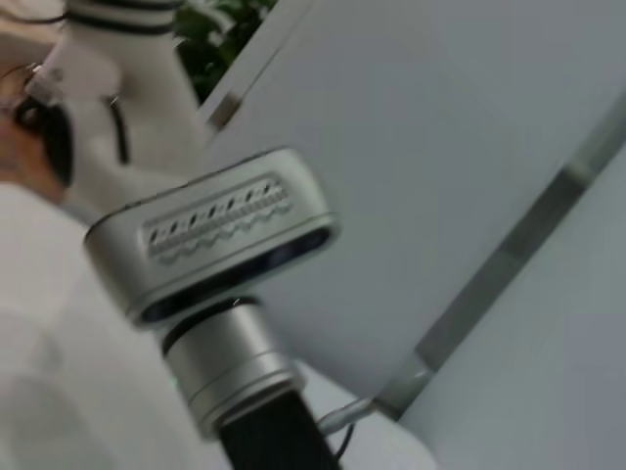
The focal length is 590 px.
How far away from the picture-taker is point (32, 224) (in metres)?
0.459

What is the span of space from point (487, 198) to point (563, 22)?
238 millimetres

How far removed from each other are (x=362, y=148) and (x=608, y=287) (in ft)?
1.082

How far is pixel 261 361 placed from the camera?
237 millimetres

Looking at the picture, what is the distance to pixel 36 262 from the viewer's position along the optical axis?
41.4 cm

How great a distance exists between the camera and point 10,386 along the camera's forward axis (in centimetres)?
29.6

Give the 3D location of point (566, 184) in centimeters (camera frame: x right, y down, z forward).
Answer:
(34.0, -7.1, 82.1)

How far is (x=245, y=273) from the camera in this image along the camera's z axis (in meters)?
0.198

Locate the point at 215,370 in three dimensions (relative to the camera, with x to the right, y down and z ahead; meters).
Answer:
(-0.041, 0.053, 0.236)

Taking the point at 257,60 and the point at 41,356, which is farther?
the point at 257,60

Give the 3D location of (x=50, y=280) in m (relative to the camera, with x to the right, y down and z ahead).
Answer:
(-0.183, 0.030, 0.406)

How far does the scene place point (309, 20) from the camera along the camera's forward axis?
0.679m

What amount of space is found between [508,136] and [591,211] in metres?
0.155

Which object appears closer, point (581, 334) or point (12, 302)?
point (12, 302)

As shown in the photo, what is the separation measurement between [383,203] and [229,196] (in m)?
0.579

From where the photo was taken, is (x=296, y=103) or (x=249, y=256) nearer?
(x=249, y=256)

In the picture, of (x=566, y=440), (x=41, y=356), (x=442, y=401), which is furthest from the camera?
(x=442, y=401)

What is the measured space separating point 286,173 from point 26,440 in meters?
0.181

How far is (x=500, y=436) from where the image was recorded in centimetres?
68.8

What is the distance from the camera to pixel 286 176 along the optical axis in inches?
8.08

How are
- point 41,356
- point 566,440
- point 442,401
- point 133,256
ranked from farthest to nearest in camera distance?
point 442,401 > point 566,440 > point 41,356 > point 133,256

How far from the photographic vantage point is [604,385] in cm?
60.6

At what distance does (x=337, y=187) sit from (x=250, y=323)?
50.9 centimetres
